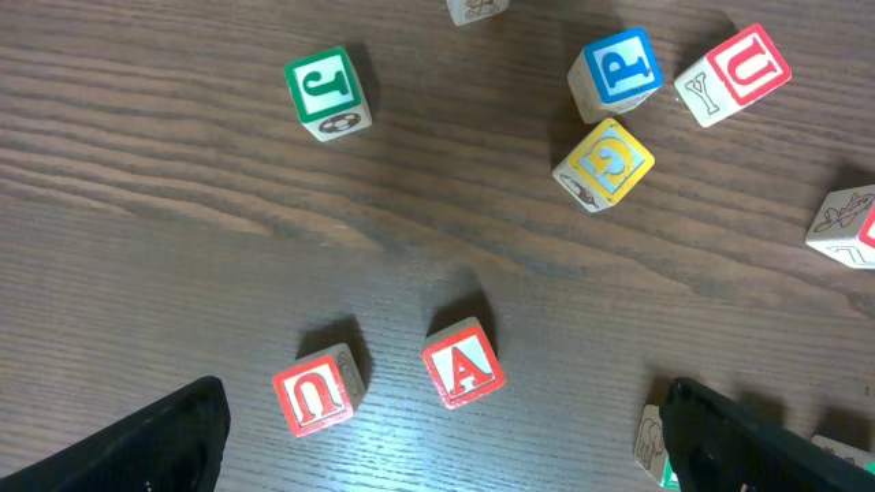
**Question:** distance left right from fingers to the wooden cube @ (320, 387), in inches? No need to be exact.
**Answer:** left: 2 in

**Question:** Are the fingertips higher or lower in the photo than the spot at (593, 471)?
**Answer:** higher

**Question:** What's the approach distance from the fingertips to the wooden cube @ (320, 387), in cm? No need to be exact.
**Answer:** 8 cm

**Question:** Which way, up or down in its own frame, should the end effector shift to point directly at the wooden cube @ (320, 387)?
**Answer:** down

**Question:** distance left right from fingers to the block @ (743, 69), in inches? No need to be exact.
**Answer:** right: 5 in

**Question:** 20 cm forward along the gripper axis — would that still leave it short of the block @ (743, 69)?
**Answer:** no

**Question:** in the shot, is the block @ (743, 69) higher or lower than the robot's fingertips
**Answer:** higher

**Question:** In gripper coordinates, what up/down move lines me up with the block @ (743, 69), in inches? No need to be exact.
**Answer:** up: 2 in

